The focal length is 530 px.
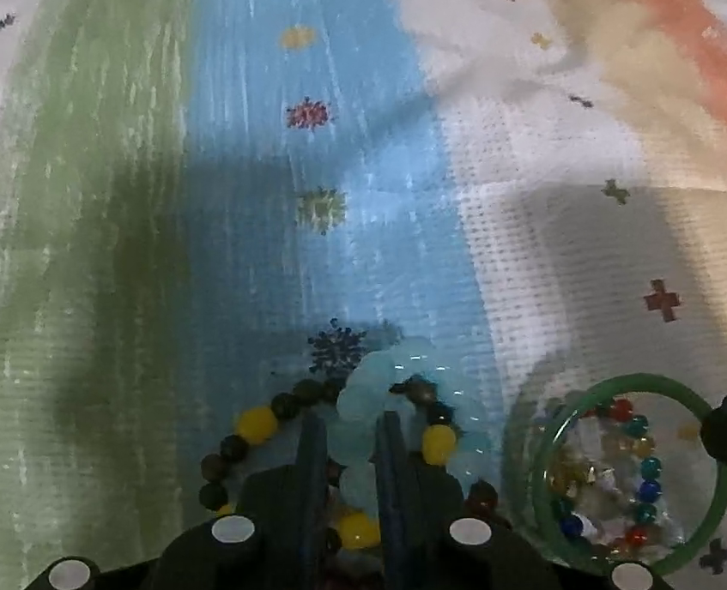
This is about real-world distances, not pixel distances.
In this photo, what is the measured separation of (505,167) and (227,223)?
12.4 cm

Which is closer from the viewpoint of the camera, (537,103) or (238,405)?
(238,405)

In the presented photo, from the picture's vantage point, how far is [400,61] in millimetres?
252

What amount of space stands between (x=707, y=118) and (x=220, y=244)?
0.295 metres

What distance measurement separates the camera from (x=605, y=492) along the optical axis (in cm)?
17.7

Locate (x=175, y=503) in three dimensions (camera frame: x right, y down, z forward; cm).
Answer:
(-6.4, 7.1, 16.2)

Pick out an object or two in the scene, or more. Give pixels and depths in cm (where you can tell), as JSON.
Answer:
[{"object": "woven cloth", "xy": [253, 99], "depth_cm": 23.5}, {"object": "green bangle", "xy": [633, 474]}, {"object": "dark-and-yellow bead strand", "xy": [253, 433]}]

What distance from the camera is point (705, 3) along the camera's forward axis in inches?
13.32

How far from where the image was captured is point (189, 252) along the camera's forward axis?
200 millimetres

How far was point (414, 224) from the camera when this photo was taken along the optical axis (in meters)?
0.214

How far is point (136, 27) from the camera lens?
250 mm

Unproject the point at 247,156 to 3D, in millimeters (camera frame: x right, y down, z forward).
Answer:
(-50, -61, 221)

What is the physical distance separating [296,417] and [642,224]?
0.180m

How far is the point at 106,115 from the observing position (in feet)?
0.735

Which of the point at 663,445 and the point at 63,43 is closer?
the point at 663,445

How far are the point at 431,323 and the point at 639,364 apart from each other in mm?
91

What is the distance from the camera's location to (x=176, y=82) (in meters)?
0.235

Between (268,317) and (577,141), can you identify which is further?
(577,141)
